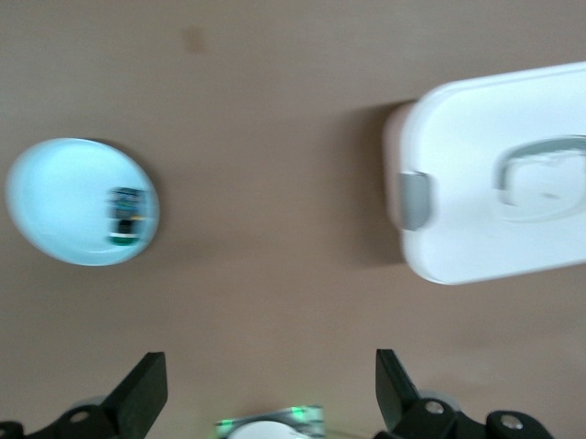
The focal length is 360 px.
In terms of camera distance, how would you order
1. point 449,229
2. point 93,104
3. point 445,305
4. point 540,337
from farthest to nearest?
point 540,337
point 445,305
point 93,104
point 449,229

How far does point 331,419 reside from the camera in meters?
0.693

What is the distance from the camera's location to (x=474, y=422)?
10.5cm

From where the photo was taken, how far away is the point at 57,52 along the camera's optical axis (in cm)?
44.1

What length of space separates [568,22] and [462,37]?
0.482ft

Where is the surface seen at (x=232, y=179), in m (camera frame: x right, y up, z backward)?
(-0.093, 0.063, -0.516)

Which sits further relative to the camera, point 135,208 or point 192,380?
point 192,380

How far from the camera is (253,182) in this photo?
0.520m

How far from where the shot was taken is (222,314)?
589 millimetres

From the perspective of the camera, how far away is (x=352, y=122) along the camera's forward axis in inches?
19.88

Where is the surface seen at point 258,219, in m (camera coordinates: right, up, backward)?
(-0.057, 0.005, -0.540)

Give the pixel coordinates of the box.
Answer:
(494,184)

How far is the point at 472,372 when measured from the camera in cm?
68.5

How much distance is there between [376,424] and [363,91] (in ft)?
2.077

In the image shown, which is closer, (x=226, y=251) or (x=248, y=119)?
(x=248, y=119)

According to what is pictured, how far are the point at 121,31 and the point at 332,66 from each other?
0.273 metres

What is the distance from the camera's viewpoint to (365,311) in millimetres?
615

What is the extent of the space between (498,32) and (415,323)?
47.1cm
